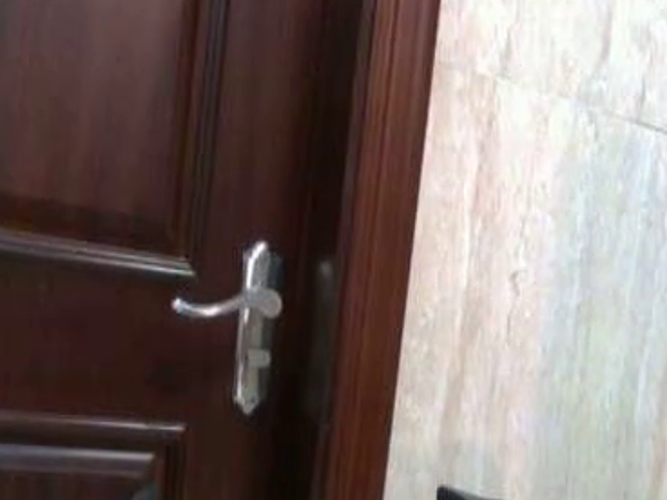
Length of the straight line joining the spot at column 397, row 278 and the spot at column 328, row 441 in cm? Round it. Just the number.
Answer: 14
When you look at this picture and think about how far things are from the camera, which would you say is nearer, the spot at column 397, row 278 or the spot at column 646, row 446?
Answer: spot at column 397, row 278
I need the actual distance from the spot at column 232, row 375 to the spot at column 646, row 446, not the on-screen one. Report lengths in cm. Round it. Just the number.
Answer: 52
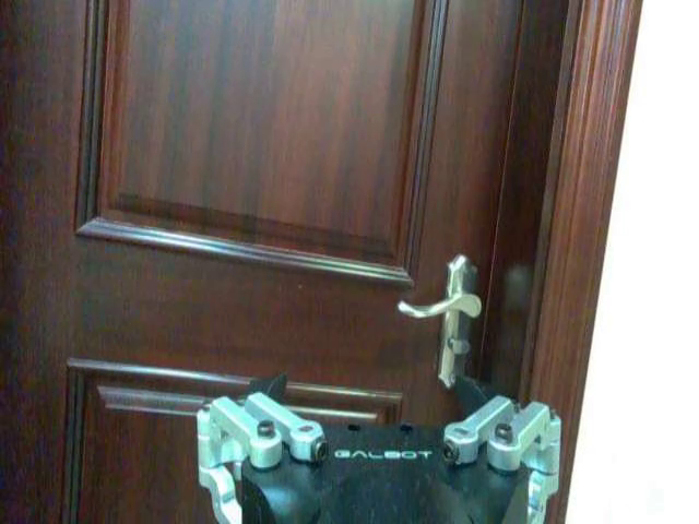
Length of the straight line joining the spot at column 150, row 480 and the spot at column 34, row 374 in cm? Round it. Just the number.
Answer: 17
I need the actual distance from the spot at column 623, row 242 to the spot at column 190, row 145, not the on-screen one. Report lengths in cm. Round it. Just the number.
Answer: 55
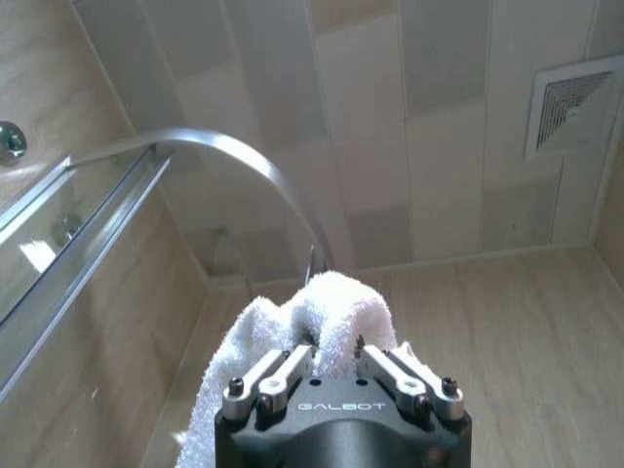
Length of the straight line joining the spot at column 426, row 134 and the spot at column 531, row 77 in cm? Round it. Just the number.
Answer: 37
I need the actual distance from the spot at column 293, row 177 to the spot at column 140, row 301, not the on-screen one. Report lengths in cm. Round it. Just the number.
Answer: 79
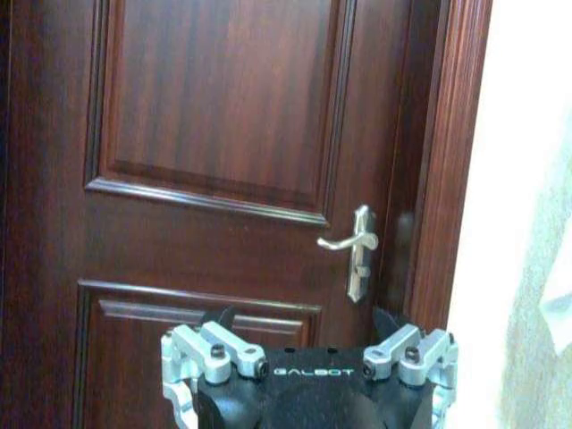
Length of the straight line joining the spot at column 411, row 216 and the spot at column 93, row 126 in cm? Round it. Just the number.
Answer: 55
I need the actual distance from the spot at column 305, row 281 to the spot at column 256, row 332, not the on-screen one. Report lengths in cm. Round it. Just the number.
Answer: 12
